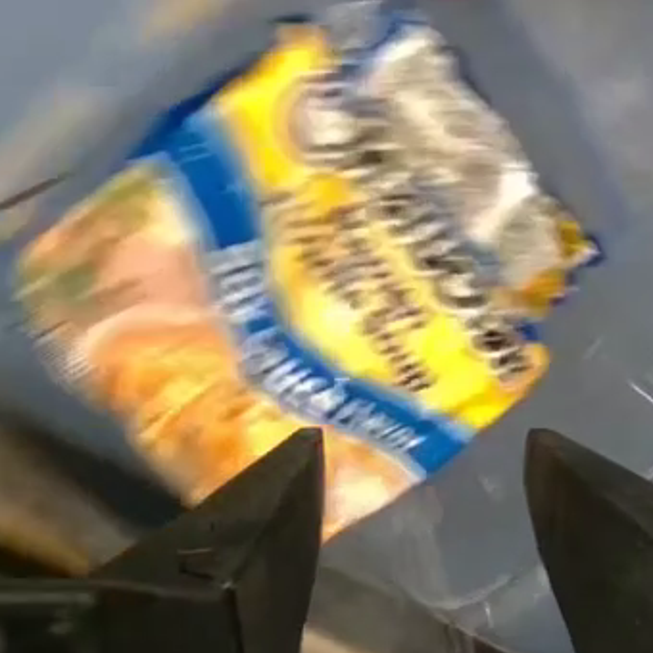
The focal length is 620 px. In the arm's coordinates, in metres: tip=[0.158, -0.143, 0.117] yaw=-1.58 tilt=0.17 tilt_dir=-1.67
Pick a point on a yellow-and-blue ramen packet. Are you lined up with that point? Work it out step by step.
Yellow-and-blue ramen packet: at (308, 300)
Where the gripper would land: (372, 342)
Offset right in the image ≈ -0.016 m
Offset up in the image ≈ 0.011 m
Image right, in the arm's axes = (cos(yaw), sin(yaw)) = (cos(-1.58), sin(-1.58)) = (-0.009, -1.000)
Image up, in the arm's axes = (-sin(yaw), cos(yaw)) = (1.000, -0.009)
Move = offset right · image right + offset up · image up = -0.016 · (-0.009, -1.000) + 0.011 · (1.000, -0.009) = (0.011, 0.016) m
Goal = tip + move = (0.158, -0.143) + (0.011, 0.016) = (0.169, -0.127) m
Length of the move = √(0.011² + 0.016²) = 0.019 m
Lined up (within 0.02 m)? 0.019 < 0.02, so yes
